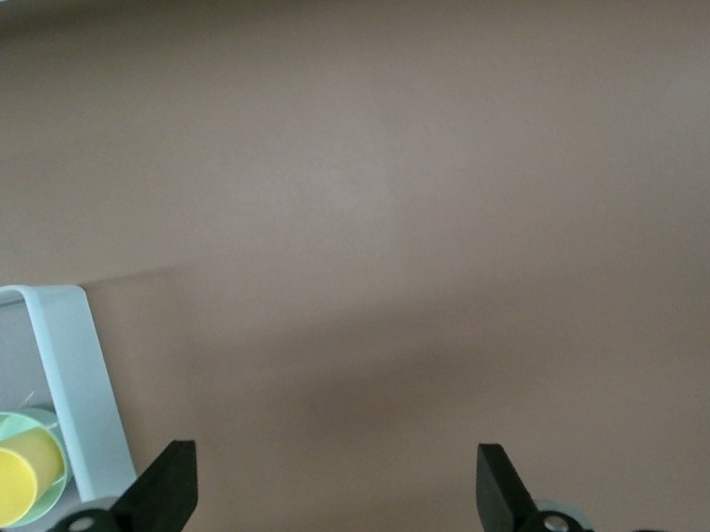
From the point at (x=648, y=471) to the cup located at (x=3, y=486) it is six hundred sixty-eight millimetres.
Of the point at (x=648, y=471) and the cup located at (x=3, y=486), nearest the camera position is the cup located at (x=3, y=486).
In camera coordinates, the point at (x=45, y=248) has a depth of five hundred twenty-four millimetres.
